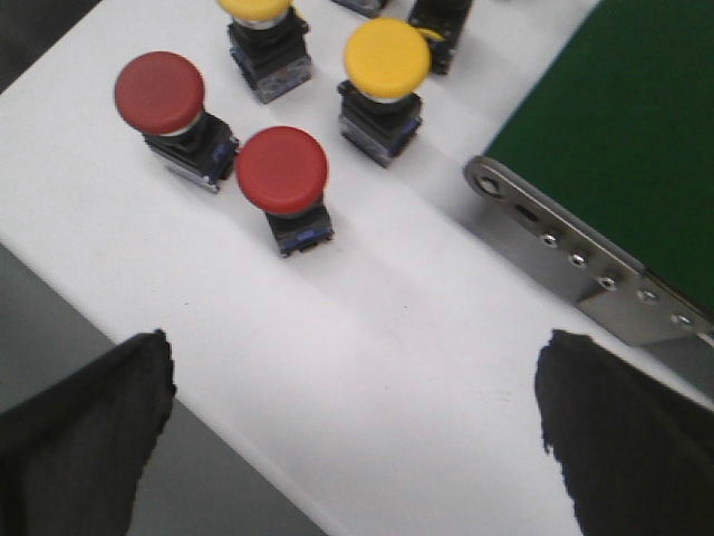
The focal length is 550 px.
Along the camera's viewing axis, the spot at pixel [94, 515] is 8cm out.
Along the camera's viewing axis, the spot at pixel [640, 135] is 24cm out.
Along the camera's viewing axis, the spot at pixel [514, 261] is 29cm out.
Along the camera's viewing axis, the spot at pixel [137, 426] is 9cm out.
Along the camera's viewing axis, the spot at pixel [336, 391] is 27cm out.
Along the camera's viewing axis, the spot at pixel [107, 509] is 8cm out.
